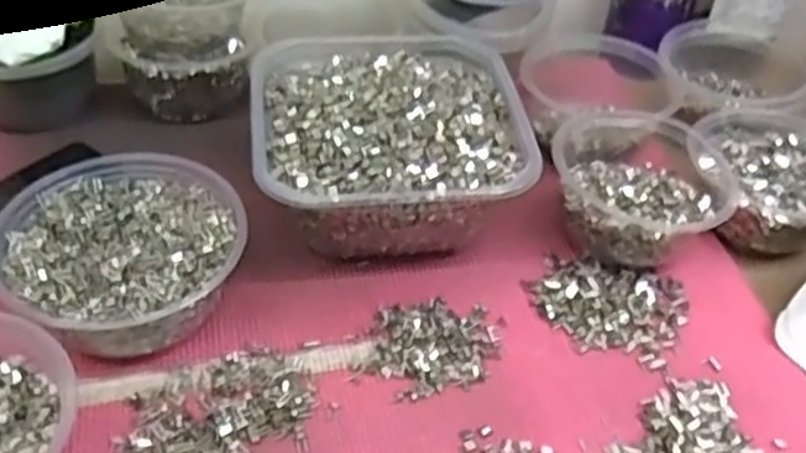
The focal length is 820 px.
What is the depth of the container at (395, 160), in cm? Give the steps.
Edge pixels: (251, 149), (541, 151)
True size: about 19.5 cm
Size in pixels = sqrt((541 - 251)^2 + (151 - 149)^2) = 290 px
Depth = focal length * true size / size in pixels = 820 * 19.5 / 290 = 55.1 cm
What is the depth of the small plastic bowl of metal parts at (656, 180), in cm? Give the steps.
Edge pixels: (561, 189), (738, 189)
True size: about 11.9 cm
Size in pixels = 738 - 561 = 177 px
Depth = focal length * true size / size in pixels = 820 * 11.9 / 177 = 55.1 cm
